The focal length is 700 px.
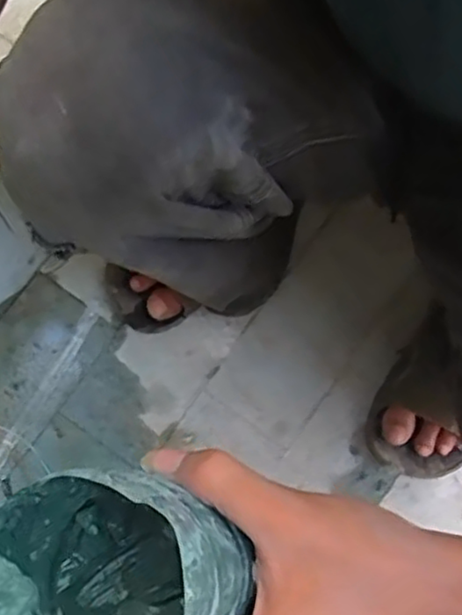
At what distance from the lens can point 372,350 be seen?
71.6 centimetres

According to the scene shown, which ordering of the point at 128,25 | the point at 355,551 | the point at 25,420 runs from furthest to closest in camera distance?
the point at 25,420 → the point at 128,25 → the point at 355,551

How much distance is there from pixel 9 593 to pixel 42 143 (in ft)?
0.591

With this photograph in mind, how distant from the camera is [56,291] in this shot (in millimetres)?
681

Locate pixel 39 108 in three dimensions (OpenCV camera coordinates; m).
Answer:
(-0.080, -0.083, 0.292)

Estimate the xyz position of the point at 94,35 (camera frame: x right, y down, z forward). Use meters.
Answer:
(-0.056, -0.110, 0.287)

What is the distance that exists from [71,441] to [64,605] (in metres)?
0.395

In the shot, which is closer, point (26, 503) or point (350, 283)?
point (26, 503)

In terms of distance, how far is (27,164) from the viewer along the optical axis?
1.008ft

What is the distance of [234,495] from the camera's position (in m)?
0.252

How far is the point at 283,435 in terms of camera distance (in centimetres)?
68.4

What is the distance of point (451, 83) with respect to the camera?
31.7 cm

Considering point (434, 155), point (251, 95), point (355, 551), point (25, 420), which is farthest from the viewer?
point (25, 420)

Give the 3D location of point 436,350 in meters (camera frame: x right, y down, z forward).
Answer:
(0.186, 0.039, 0.649)

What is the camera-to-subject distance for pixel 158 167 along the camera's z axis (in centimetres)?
29.5

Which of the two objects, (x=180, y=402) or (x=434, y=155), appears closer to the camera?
(x=434, y=155)

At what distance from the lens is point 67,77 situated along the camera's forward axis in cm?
28.6

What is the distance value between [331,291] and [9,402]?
0.338 m

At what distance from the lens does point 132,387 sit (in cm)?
68.2

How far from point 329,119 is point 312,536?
0.255 metres

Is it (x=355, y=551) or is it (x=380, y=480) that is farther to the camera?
(x=380, y=480)

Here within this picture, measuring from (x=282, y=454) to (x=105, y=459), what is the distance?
171 mm

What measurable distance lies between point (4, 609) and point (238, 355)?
0.500 metres
